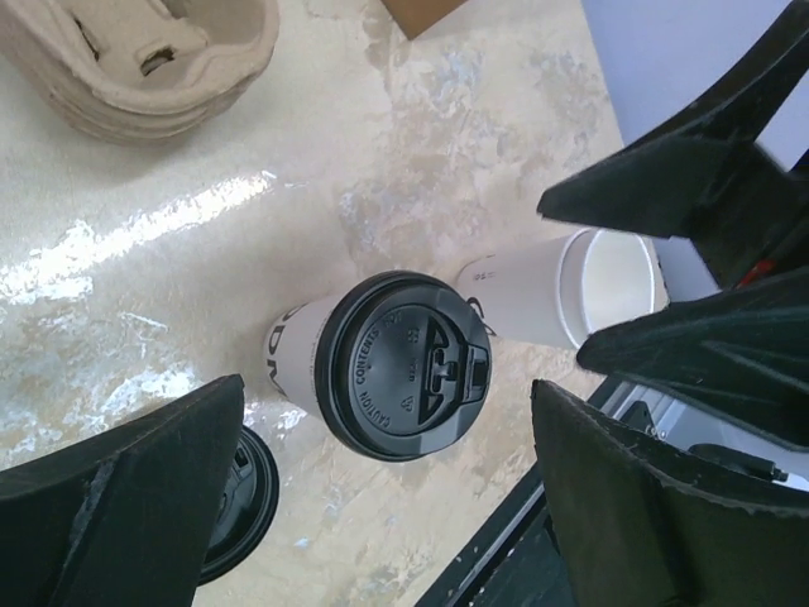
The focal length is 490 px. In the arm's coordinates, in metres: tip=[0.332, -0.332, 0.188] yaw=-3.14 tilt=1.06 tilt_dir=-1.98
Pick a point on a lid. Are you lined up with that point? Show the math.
Lid: at (402, 367)
Spot straight below the gripper: (222, 369)
Offset right in the picture: about 0.046 m
Offset up in the picture: about 0.005 m
Picture right, in the arm's axes = (cos(yaw), sin(yaw)) = (cos(-3.14), sin(-3.14)) = (-1.000, -0.002)
Picture up, in the arm's axes = (-sin(yaw), cos(yaw)) = (0.002, -1.000)
Move = offset right * picture right + offset up * picture up = 0.046 * (-1.000, -0.002) + 0.005 * (0.002, -1.000) = (-0.046, -0.005) m
Goal = tip + move = (0.332, -0.332) + (-0.046, -0.005) = (0.286, -0.337) m
Distance to move = sqrt((-0.046)^2 + (-0.005)^2) = 0.046 m
Lined up (within 0.02 m)? 0.046 >= 0.02, so no
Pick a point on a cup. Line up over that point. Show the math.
Cup: at (549, 294)
Spot straight below the gripper: (222, 369)
Offset right in the picture: about 0.179 m
Offset up in the picture: about 0.049 m
Picture right, in the arm's axes = (cos(yaw), sin(yaw)) = (cos(-3.14), sin(-3.14)) = (-1.000, -0.002)
Picture up, in the arm's axes = (-sin(yaw), cos(yaw)) = (0.002, -1.000)
Move = offset right * picture right + offset up * picture up = 0.179 * (-1.000, -0.002) + 0.049 * (0.002, -1.000) = (-0.179, -0.049) m
Goal = tip + move = (0.332, -0.332) + (-0.179, -0.049) = (0.153, -0.381) m
Distance to move = sqrt((-0.179)^2 + (-0.049)^2) = 0.186 m
Lined up already (within 0.02 m)? 0.186 >= 0.02, so no
